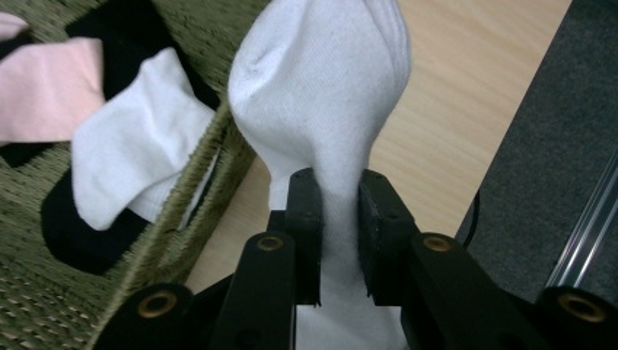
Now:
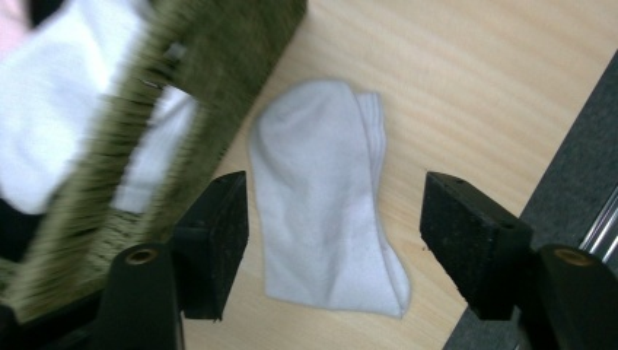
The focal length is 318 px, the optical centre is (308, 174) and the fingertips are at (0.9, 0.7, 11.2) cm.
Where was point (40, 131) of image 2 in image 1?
[112, 170]
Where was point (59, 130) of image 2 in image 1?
[126, 170]
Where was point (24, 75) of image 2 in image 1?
[101, 131]
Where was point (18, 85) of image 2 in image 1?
[96, 138]
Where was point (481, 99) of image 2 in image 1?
[425, 144]
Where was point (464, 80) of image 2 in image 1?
[412, 131]
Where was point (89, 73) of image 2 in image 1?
[145, 129]
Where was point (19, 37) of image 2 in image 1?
[99, 105]
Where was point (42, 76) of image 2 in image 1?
[114, 132]
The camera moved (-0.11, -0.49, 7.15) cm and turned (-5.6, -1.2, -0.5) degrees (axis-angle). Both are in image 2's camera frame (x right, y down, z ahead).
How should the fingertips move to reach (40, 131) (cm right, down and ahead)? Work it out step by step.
Same point in image 1: (112, 170)
Lens distortion: small
Without the rotation = (112, 170) rotated by (5.6, 1.2, 0.5) degrees = (120, 137)
Shift in x = 120 - 40 = 80 px
Pixels from centre = 120 - 308 = -188 px
Depth = (focal length · move right - pixels from centre · move ahead) / shift = (318 · (-0.11) - (-188) · 7.15) / 80 = (-34.98 - (-1344.2)) / 80 = 1309.22 / 80 = 16.4 cm
Right of the camera = (x - centre x) · depth / focal length = (40 - 308) · 16.4 / 318 = -13.8 cm
Down from the camera = (y - centre y) · depth / focal length = (131 - 174) · 16.4 / 318 = -2.2 cm
From the fingertips = (right, down, depth) - fingertips = (-13.8, -2.2, 16.4) - (0.9, 0.7, 11.2) = (-14.7, -2.9, 5.2) cm
Between the fingers? no
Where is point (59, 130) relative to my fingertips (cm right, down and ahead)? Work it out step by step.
Same point in image 1: (126, 170)
Lens distortion: small
Without the rotation = (126, 170) rotated by (5.6, 1.2, 0.5) degrees = (134, 137)
Shift in x = 134 - 59 = 75 px
Pixels from centre = 134 - 308 = -174 px
Depth = (focal length · move right - pixels from centre · move ahead) / shift = (318 · (-0.11) - (-174) · 7.15) / 75 = (-34.98 - (-1244.1)) / 75 = 1209.12 / 75 = 16.1 cm
Right of the camera ≈ -12.8 cm
Down from the camera ≈ -2.2 cm
From the fingertips = (right, down, depth) - fingertips = (-12.8, -2.2, 16.1) - (0.9, 0.7, 11.2) = (-13.7, -2.9, 4.9) cm
Between the fingers? no
